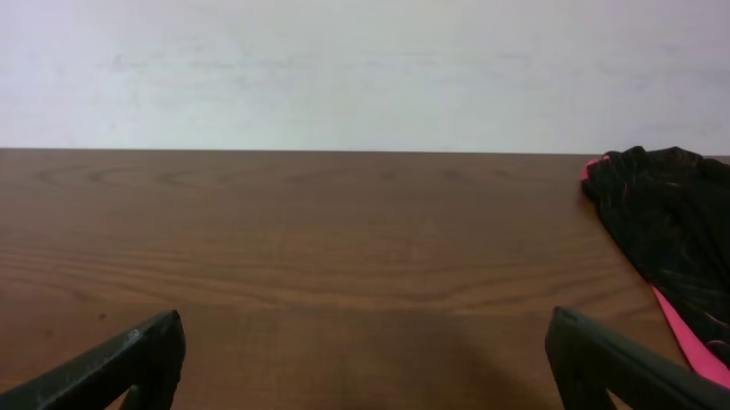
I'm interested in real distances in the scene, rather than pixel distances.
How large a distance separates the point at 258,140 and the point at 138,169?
18.6cm

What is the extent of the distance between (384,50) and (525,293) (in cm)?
37.0

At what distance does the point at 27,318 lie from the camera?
0.315 metres

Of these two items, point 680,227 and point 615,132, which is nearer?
point 680,227

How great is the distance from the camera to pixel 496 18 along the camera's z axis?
0.491 metres

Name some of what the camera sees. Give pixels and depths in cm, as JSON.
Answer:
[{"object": "white wall", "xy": [365, 68], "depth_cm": 53.6}]

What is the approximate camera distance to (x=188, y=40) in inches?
21.01

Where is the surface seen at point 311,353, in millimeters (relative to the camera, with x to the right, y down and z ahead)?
(-38, 116, 284)

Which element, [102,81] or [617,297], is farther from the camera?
[102,81]

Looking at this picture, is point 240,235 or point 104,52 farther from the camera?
point 104,52

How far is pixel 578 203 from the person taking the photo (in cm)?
46.7

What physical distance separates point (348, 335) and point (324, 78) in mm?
386

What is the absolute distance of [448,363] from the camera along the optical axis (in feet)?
0.903

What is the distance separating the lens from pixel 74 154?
62.0 cm

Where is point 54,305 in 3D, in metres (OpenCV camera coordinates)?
(-0.274, 0.091, 0.326)

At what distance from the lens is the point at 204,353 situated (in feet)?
0.929

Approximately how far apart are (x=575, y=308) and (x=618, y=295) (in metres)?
0.048

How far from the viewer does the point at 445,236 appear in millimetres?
410
